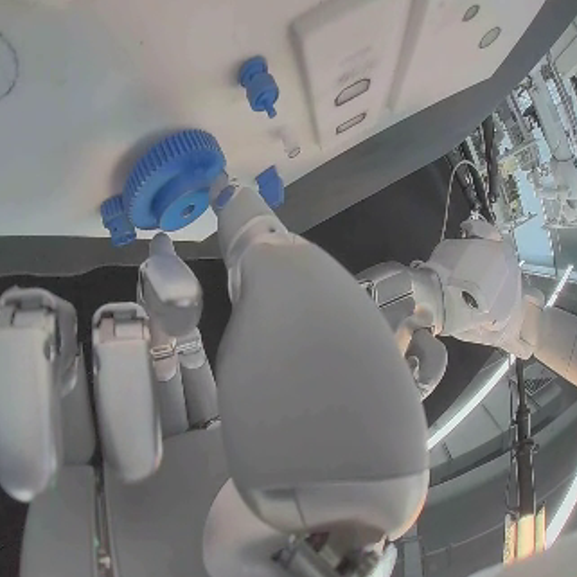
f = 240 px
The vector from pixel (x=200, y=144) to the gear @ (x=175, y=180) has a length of 1.9 centimeters.
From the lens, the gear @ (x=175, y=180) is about 10.5 centimeters away.
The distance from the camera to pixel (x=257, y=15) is 6.6 centimeters.
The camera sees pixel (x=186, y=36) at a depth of 5.9 centimeters.
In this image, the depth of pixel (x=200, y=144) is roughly 10.3 centimeters.
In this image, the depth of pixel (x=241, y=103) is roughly 10.7 centimeters.
